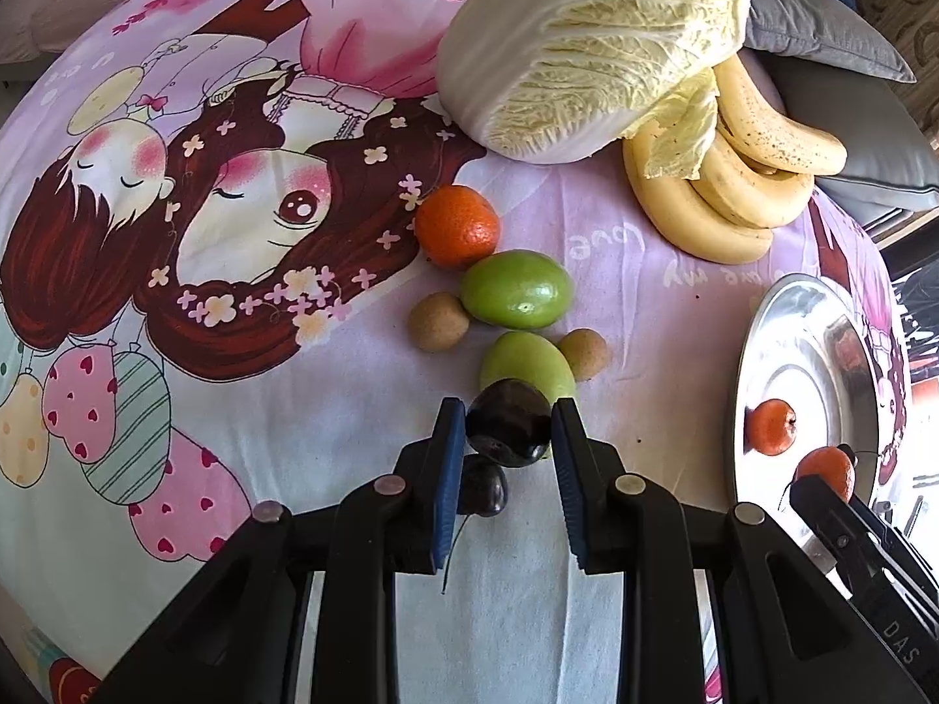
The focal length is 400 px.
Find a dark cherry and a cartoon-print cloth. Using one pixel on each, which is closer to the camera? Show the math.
Dark cherry: pixel (507, 420), depth: about 11.7 cm
Cartoon-print cloth: pixel (206, 270), depth: about 15.3 cm
Depths: 11.7 < 15.3
Answer: dark cherry
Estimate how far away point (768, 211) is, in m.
0.215
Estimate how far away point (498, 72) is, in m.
0.155
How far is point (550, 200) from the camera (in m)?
0.222
